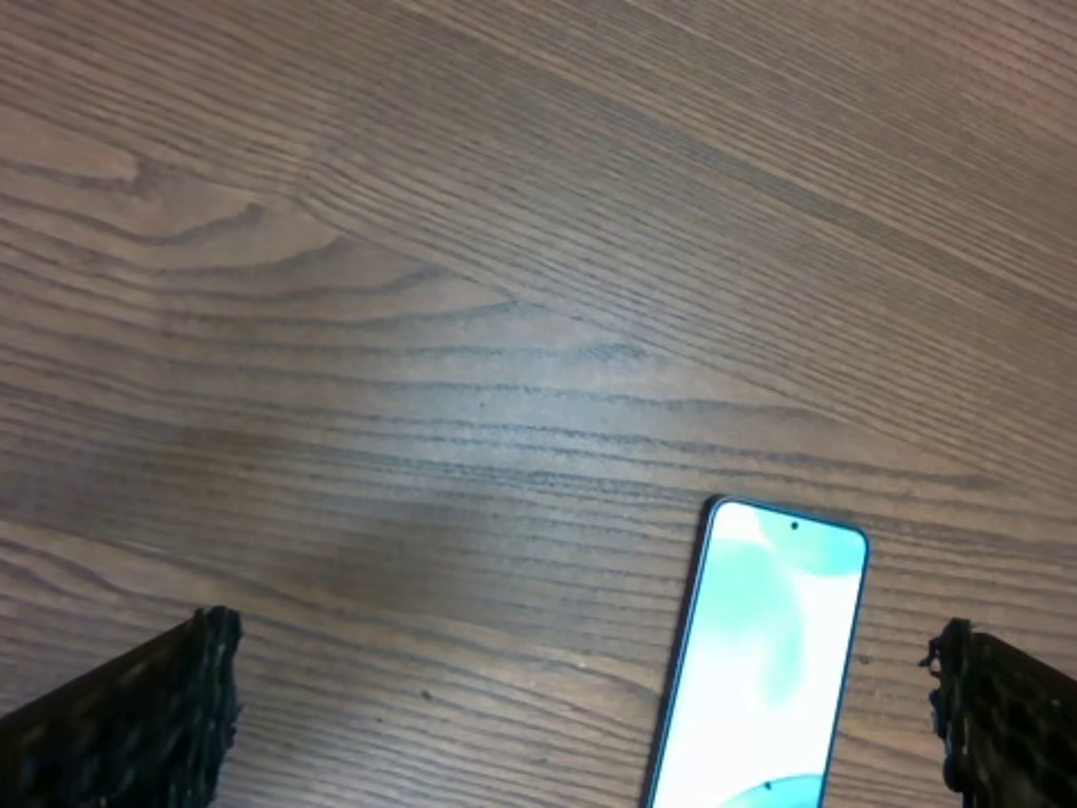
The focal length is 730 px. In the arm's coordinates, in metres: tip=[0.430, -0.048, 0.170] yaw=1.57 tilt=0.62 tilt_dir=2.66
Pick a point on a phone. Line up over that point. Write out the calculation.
Phone: pixel (743, 744)
Spot straight below the gripper: (440, 534)
Offset right in the picture ≈ 0.119 m
Offset up in the picture ≈ -0.083 m
Picture right, in the arm's axes = (cos(yaw), sin(yaw)) = (cos(1.57), sin(1.57)) = (0.001, 1.000)
Picture up, in the arm's axes = (-sin(yaw), cos(yaw)) = (-1.000, 0.001)
Move = offset right · picture right + offset up · picture up = 0.119 · (0.001, 1.000) + (-0.083) · (-1.000, 0.001) = (0.083, 0.119) m
New position = tip + move = (0.430, -0.048) + (0.083, 0.119) = (0.513, 0.071) m
Length of the move = √(0.083² + 0.119²) = 0.145 m
Lined up to begin with (within 0.02 m)? 0.145 ≥ 0.02, so no
